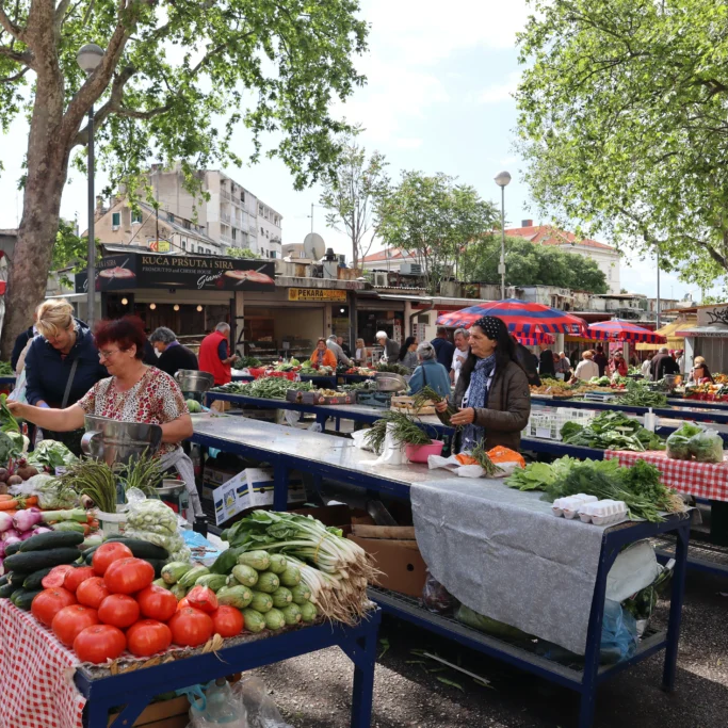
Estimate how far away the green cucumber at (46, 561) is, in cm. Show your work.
Edge pixels: (3, 564), (80, 556)
True span: about 24.9 cm
Apparent span = sqrt((80 - 3)^2 + (564 - 556)^2) = 77 px
Focal length: about 720 px
Distance from the camera = focal length * true span / apparent span = 720 * 24.9 / 77 = 232.8 cm
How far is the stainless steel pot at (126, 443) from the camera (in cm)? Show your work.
Edge pixels: (82, 437), (158, 449)
True span: about 37.7 cm
Apparent span = sqrt((158 - 82)^2 + (449 - 437)^2) = 77 px
Distance from the camera = focal length * true span / apparent span = 720 * 37.7 / 77 = 352.5 cm
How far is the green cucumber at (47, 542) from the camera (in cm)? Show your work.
Edge pixels: (20, 543), (84, 537)
True span: about 21.6 cm
Apparent span = sqrt((84 - 20)^2 + (543 - 537)^2) = 64 px
Distance from the camera = focal length * true span / apparent span = 720 * 21.6 / 64 = 243.0 cm
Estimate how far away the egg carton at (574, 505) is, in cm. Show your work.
Edge pixels: (552, 509), (597, 499)
True span: about 22.1 cm
Apparent span = sqrt((597 - 552)^2 + (509 - 499)^2) = 46 px
Distance from the camera = focal length * true span / apparent span = 720 * 22.1 / 46 = 345.9 cm
